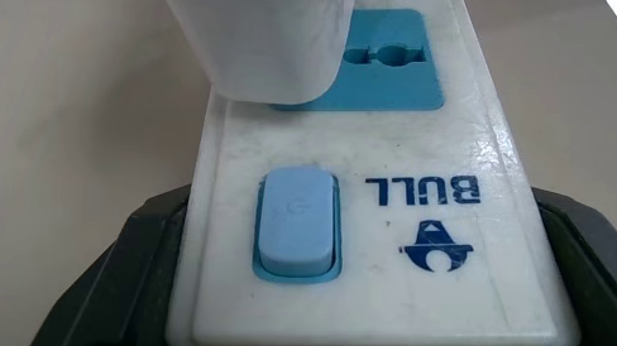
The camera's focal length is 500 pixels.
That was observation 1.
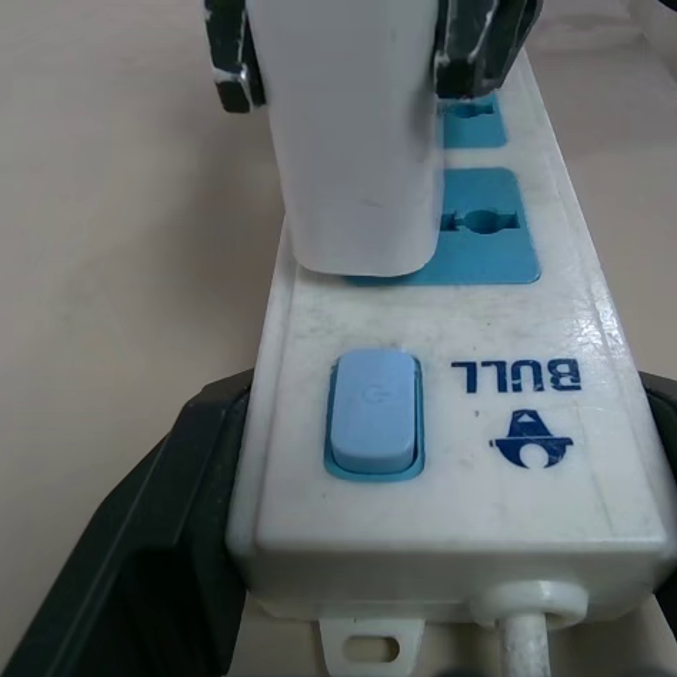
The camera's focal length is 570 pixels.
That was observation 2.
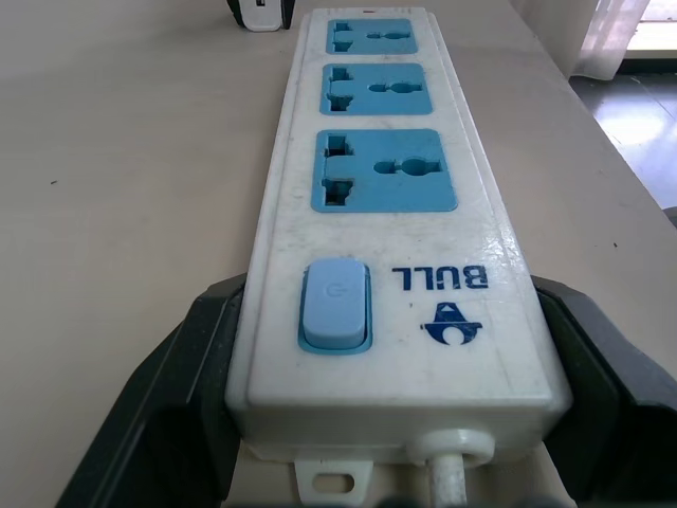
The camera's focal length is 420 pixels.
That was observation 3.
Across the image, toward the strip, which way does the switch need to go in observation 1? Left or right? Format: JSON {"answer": "right"}
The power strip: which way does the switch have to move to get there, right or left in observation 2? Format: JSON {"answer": "right"}
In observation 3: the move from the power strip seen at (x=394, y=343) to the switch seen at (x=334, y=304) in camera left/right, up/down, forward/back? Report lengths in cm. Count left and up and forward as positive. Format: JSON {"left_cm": 1.0, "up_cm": 0.7, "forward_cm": 0.2}
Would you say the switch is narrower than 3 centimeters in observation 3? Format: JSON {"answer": true}
